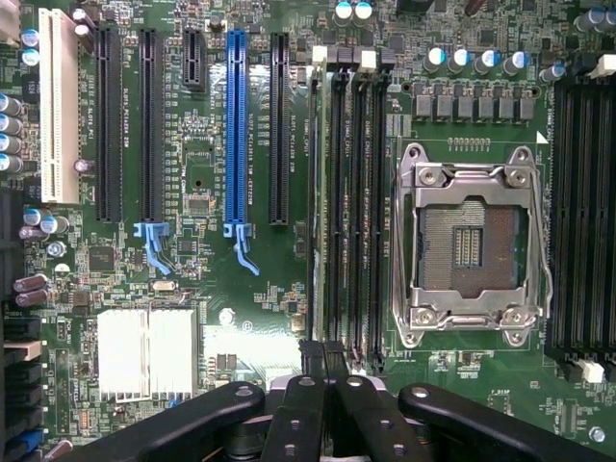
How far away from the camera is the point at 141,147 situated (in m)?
0.183

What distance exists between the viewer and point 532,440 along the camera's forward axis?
0.261 feet

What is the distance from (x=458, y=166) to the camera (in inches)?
7.38

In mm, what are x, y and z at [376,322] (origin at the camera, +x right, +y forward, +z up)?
(35, 191, -44)

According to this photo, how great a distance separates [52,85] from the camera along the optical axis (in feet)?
0.559

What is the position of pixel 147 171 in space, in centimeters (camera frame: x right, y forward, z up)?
(-7.8, 18.4, 3.1)

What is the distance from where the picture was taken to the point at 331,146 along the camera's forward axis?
7.39 inches

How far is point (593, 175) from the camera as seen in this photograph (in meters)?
0.192

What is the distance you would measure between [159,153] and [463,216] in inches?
6.05

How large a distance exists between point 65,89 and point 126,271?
90mm

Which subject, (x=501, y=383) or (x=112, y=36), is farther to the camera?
(x=501, y=383)

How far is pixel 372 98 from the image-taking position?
0.186m

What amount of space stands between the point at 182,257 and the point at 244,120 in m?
0.074

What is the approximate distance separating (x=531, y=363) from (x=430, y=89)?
15.2 cm

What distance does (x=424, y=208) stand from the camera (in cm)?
18.8

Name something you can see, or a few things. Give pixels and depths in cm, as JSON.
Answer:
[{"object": "ram", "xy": [322, 192], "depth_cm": 18.7}]
